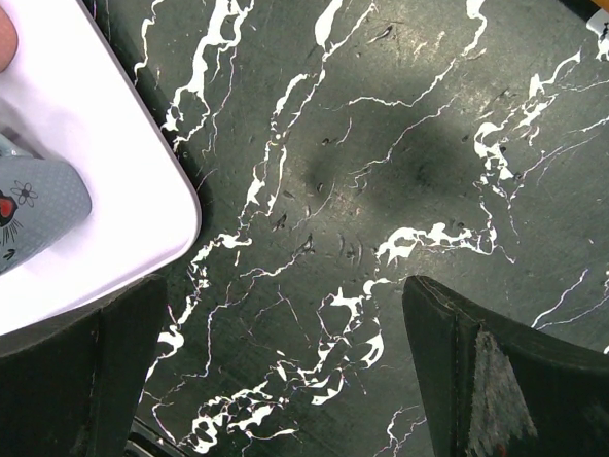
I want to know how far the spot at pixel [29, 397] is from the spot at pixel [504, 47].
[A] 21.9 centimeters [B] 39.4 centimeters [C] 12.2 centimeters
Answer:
[A] 21.9 centimeters
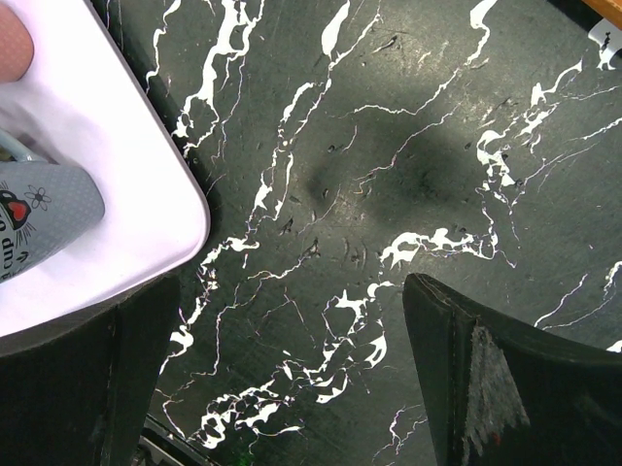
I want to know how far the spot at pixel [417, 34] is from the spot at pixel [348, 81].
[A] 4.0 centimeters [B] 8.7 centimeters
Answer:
[A] 4.0 centimeters
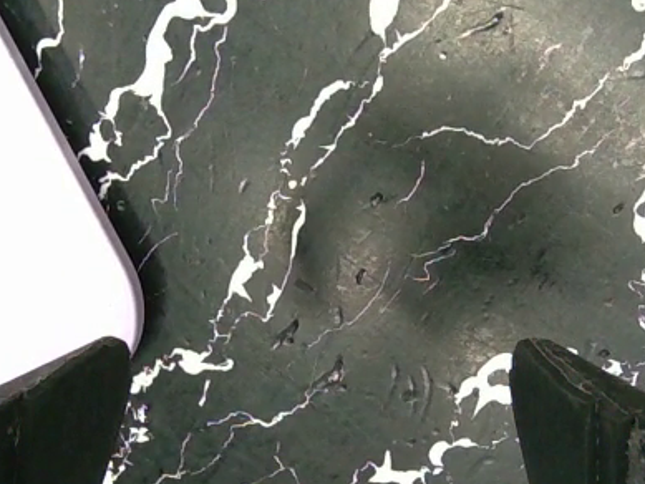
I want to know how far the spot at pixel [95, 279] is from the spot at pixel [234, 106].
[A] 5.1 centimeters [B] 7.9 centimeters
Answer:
[B] 7.9 centimeters
